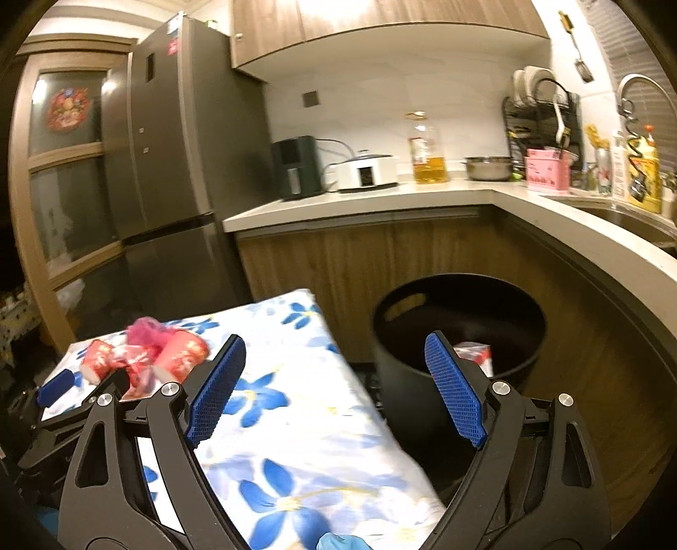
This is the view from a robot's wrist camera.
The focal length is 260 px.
Q: the depth at the spot at pixel [258, 109]?
A: Roughly 115 cm
Q: the depth at the spot at pixel [527, 199]?
A: Roughly 45 cm
Q: the depth at the spot at pixel [201, 139]?
A: Roughly 78 cm
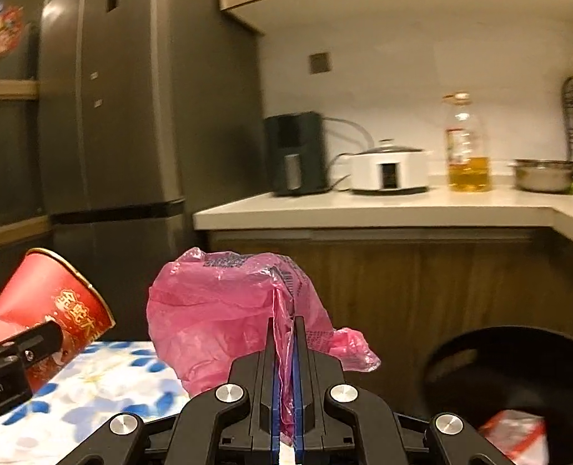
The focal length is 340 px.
Q: the depth at the spot at pixel [216, 232]?
A: Roughly 98 cm
Q: the depth at the spot at pixel [62, 114]?
A: Roughly 96 cm
Q: the depth at the spot at pixel [49, 327]?
A: Roughly 15 cm
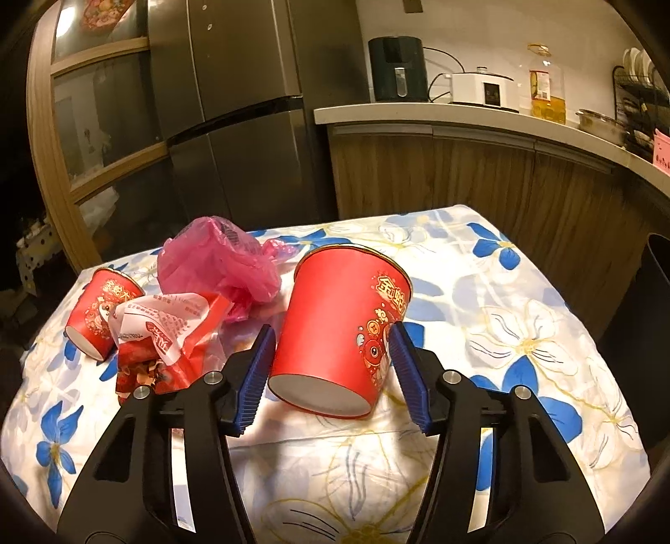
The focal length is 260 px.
Q: the depth at the spot at pixel [126, 268]?
A: Roughly 31 cm
Q: the depth at the spot at pixel [212, 136]?
A: Roughly 72 cm
Q: the depth at the spot at pixel [305, 207]?
A: Roughly 74 cm
